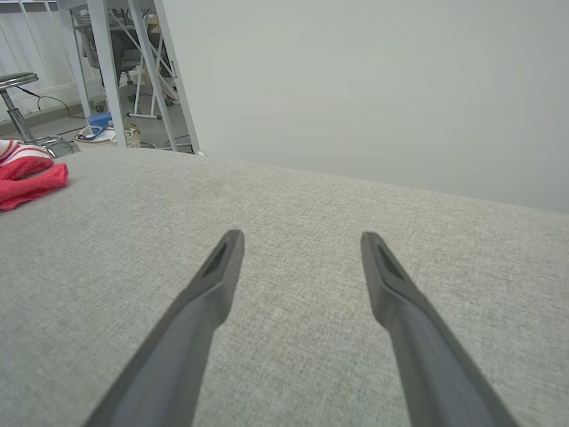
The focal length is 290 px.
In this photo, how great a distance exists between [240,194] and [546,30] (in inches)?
16.17

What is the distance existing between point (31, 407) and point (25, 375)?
0.80 inches

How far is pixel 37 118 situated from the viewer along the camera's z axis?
2446 millimetres

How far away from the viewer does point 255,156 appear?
677mm

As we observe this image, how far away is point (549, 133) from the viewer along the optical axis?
37.4 centimetres

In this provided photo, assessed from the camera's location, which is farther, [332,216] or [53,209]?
[53,209]

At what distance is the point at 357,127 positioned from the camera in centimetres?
51.1

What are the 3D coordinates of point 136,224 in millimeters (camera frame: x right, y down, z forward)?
(-122, 9, 241)

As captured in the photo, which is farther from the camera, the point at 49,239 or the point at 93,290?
the point at 49,239

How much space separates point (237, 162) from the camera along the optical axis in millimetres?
370

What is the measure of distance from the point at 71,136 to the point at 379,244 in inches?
100.58

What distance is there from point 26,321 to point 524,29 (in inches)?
21.78

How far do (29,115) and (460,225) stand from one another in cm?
323.7

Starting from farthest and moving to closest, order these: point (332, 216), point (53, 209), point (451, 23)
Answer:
point (451, 23) → point (53, 209) → point (332, 216)

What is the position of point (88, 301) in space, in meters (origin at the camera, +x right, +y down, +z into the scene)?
(-0.117, 0.052, 0.173)

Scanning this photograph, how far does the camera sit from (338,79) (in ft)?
1.59

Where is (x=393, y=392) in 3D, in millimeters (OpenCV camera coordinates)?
(44, 72, 115)

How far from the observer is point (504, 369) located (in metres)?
0.12

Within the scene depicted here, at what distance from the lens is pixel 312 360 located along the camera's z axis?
0.13m

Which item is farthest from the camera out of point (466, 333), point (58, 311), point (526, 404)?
point (58, 311)

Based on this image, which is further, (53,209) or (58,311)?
(53,209)

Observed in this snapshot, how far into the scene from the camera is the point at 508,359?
12.0 centimetres

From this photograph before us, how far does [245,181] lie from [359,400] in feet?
0.76
